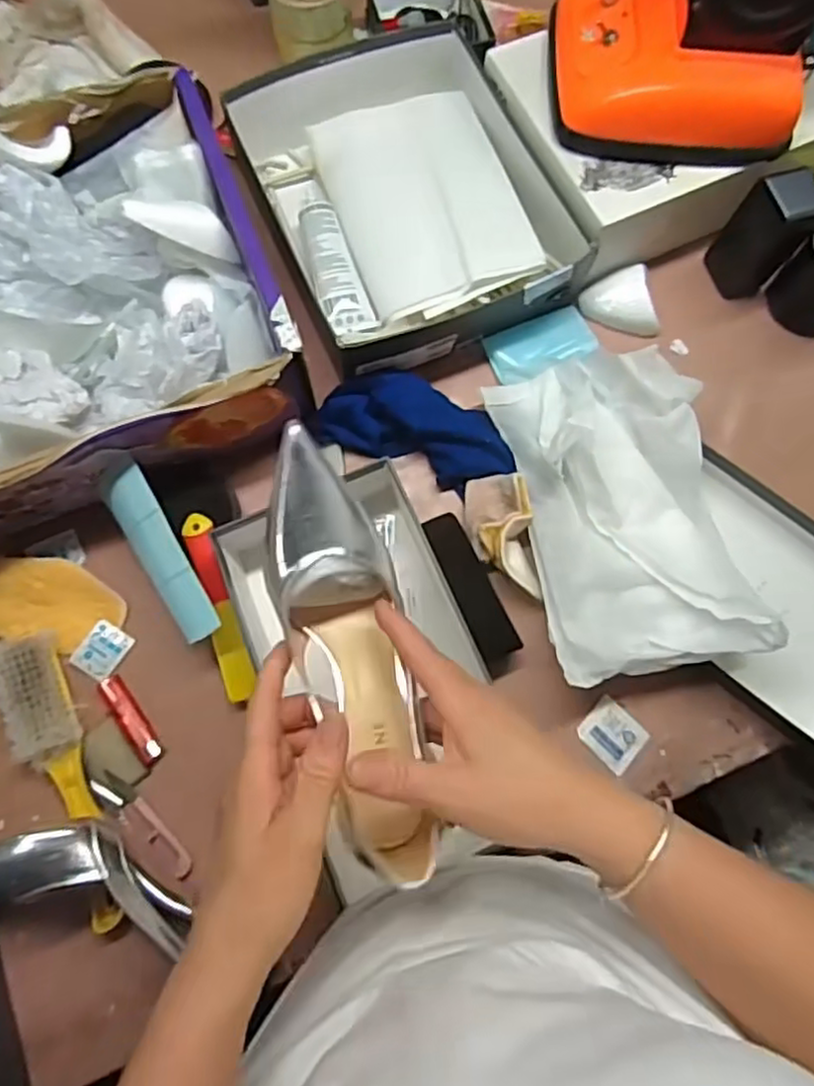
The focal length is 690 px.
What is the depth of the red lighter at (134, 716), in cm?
57.1
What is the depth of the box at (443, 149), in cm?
69.8
